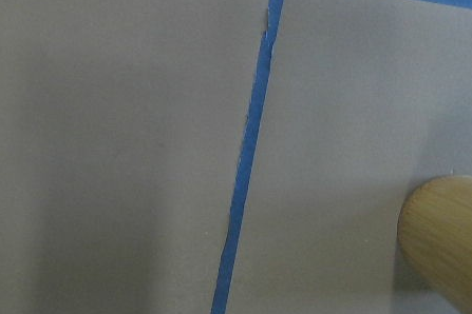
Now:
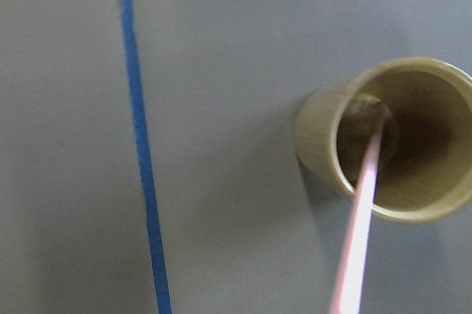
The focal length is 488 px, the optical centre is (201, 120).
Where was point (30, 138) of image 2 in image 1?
[128, 129]
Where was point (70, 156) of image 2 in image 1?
[164, 161]
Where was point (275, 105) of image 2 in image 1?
[391, 176]
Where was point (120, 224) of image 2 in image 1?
[194, 247]
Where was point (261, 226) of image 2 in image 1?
[337, 293]
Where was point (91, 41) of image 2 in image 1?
[223, 49]
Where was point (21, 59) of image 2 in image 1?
[144, 44]
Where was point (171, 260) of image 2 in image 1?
[235, 299]
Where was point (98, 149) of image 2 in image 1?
[196, 162]
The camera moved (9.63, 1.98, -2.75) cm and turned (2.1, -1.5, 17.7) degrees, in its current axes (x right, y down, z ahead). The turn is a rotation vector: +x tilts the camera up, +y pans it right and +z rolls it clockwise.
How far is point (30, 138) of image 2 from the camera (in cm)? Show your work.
In image 1: (128, 129)
Lens distortion: small
Corrected for the turn = (128, 129) rotated by (-2.1, 1.5, -17.7) degrees = (150, 166)
Parallax in x = 150 − 30 = 120 px
Pixels from centre = 150 − 201 = -51 px
Depth = (focal length × move right − pixels from centre × move ahead) ÷ parallax = (488 × 9.63 − (-51) × (-2.75)) ÷ 120 = (4699.44 − 140.25) ÷ 120 = 4559.19 ÷ 120 = 38.0 cm
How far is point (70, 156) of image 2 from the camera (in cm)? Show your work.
In image 1: (164, 161)
Lens distortion: small
Corrected for the turn = (164, 161) rotated by (-2.1, 1.5, -17.7) degrees = (193, 186)
Parallax in x = 193 − 70 = 123 px
Pixels from centre = 193 − 201 = -8 px
Depth = (focal length × move right − pixels from centre × move ahead) ÷ parallax = (488 × 9.63 − (-8) × (-2.75)) ÷ 123 = (4699.44 − 22) ÷ 123 = 4677.44 ÷ 123 = 38.0 cm
